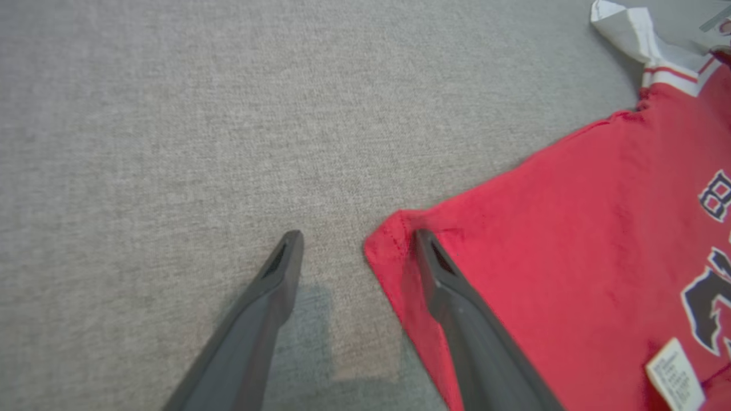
What distance separates the spot at pixel 110,215 from the camera? Answer in a sentence. As far as I can tell, the spot at pixel 110,215 is 3.5 in from the camera.
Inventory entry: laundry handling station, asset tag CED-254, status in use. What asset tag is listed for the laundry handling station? CED-254
Could you tell me how far apart the spot at pixel 285,41 and the spot at pixel 171,55 really are? Answer in a sentence. The straight-line distance between the spot at pixel 285,41 and the spot at pixel 171,55 is 2.0 in.
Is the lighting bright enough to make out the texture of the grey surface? Yes, its weave is visible
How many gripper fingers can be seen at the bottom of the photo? There are two gripper fingers.
depth of the spot at pixel 56,105
Answer in a sentence. In camera coordinates, the spot at pixel 56,105 has a depth of 3.8 in.
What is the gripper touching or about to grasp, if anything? A corner of red fabric
Depth estimate for the red shirt at 559,245, please. Use a full sentence. The camera's distance to the red shirt at 559,245 comes out to 5.1 in.
